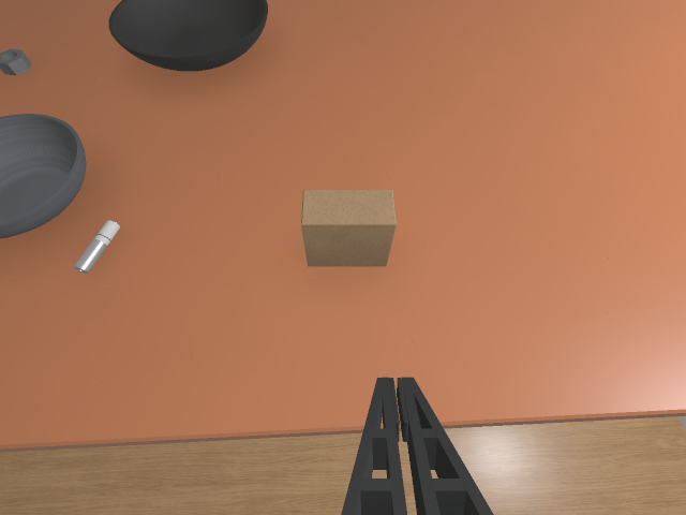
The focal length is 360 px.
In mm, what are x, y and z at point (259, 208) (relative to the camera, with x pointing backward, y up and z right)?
(-308, 42, -71)

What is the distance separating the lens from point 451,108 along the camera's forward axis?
0.38 m

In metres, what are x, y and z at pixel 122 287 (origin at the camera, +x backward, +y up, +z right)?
(-0.270, -0.022, -0.165)

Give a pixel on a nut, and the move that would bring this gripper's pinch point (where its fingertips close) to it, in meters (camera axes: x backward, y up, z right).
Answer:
(14, 62), offset (-0.266, 0.253, -0.372)

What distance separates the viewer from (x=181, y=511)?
0.83 meters

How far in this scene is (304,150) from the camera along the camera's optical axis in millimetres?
343

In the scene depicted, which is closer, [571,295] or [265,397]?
[265,397]

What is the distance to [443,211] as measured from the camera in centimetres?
30.9

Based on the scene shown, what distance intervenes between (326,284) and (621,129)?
13.40 inches

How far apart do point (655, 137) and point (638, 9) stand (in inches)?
10.25

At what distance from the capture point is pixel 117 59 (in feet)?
1.36

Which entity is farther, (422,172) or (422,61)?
(422,61)

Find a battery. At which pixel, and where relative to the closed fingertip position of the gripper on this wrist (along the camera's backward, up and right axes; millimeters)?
(97, 247), offset (-155, 52, -207)

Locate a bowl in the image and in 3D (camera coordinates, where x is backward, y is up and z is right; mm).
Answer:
(36, 171), at (-322, 77, -273)

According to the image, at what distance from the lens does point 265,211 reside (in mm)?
307

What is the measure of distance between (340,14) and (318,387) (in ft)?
1.51

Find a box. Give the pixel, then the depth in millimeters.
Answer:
[347, 226], 234 millimeters

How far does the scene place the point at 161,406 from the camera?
229 millimetres

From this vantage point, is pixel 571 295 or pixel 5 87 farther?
pixel 5 87

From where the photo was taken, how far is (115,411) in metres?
0.23

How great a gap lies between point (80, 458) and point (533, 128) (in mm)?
1167
